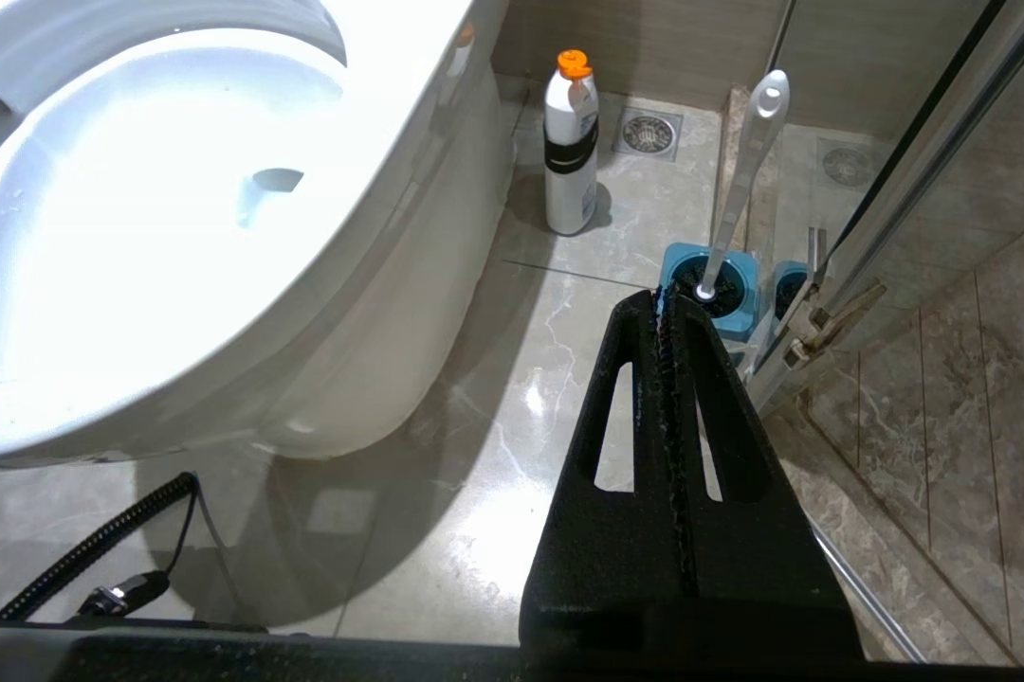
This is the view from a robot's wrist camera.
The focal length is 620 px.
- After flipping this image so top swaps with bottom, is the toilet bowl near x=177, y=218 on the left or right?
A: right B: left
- B: left
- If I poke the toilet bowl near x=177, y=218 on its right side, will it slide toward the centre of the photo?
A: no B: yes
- A: no
